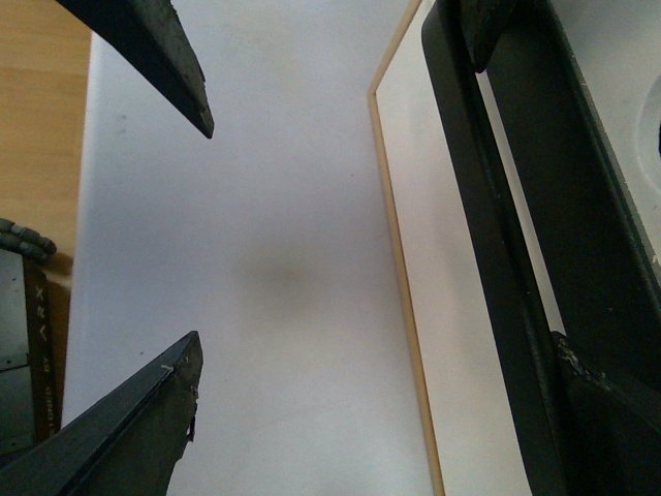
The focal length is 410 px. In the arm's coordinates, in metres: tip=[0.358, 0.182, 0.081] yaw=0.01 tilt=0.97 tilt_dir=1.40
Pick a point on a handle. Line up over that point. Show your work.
Handle: at (496, 238)
Going straight down, the gripper lands at: (275, 394)
Gap right in the image ≈ 0.028 m
Gap up in the image ≈ 0.024 m
Image right, in the arm's axes = (cos(yaw), sin(yaw)) = (cos(0.01), sin(0.01)) = (1.000, 0.010)
Image up, in the arm's axes = (-sin(yaw), cos(yaw)) = (-0.010, 1.000)
Move = gap right × image right + gap up × image up = 0.028 × (1.000, 0.010) + 0.024 × (-0.010, 1.000) = (0.028, 0.024) m
New position = tip + move = (0.358, 0.182) + (0.028, 0.024) = (0.386, 0.206) m
Distance to move = √(0.028² + 0.024²) = 0.037 m
Lined up before moving (within 0.02 m)? 0.037 ≥ 0.02, so no
